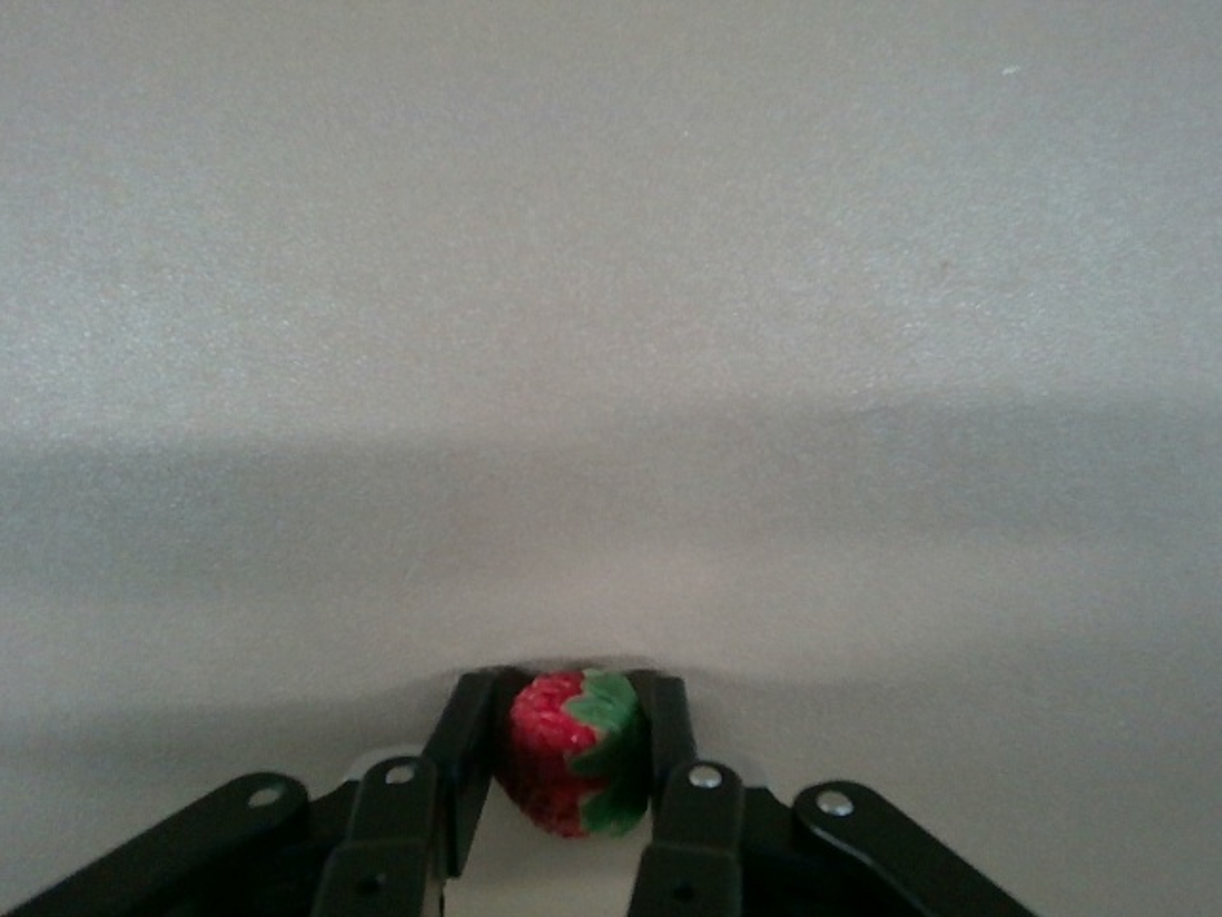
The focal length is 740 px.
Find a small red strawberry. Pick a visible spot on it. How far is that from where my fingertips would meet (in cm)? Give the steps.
Where the fingertips would meet: pixel (570, 746), depth ≈ 16.4 cm
Small red strawberry: pixel (575, 755), depth ≈ 13.2 cm
Ahead = object depth − fingertip depth = 13.2 − 16.4 = -3.2 cm
Right of the fingertips ≈ 0.3 cm
Down from the fingertips ≈ -1.1 cm
Distance = √(ahead² + right² + down²) = √((-3.2)² + 0.3² + (-1.1)²) = 3.4 cm
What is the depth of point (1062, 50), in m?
0.15
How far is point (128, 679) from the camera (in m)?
0.15
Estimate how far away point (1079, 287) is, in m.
0.15
